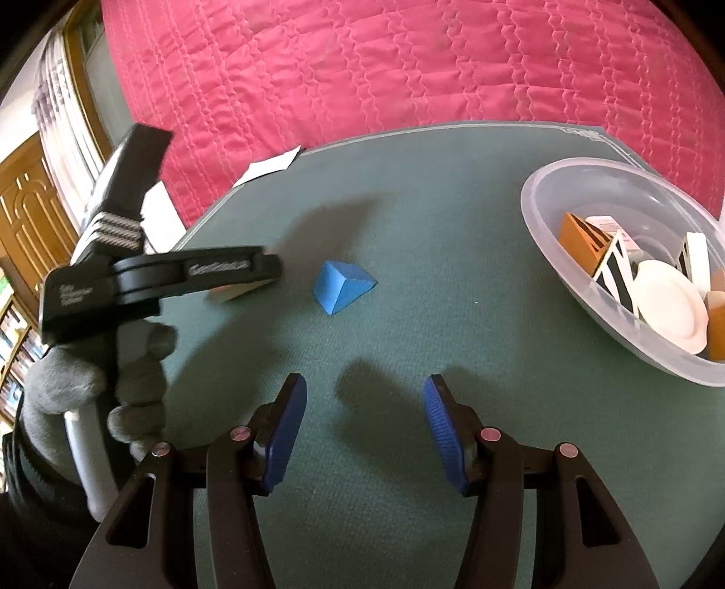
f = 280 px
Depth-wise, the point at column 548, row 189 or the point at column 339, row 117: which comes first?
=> point at column 548, row 189
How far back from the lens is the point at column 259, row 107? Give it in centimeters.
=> 47.9
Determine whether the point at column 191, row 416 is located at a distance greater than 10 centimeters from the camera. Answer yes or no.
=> yes
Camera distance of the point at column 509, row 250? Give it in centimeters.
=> 17.3
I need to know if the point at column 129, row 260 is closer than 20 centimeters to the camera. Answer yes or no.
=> yes
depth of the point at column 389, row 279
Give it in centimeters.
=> 18.8
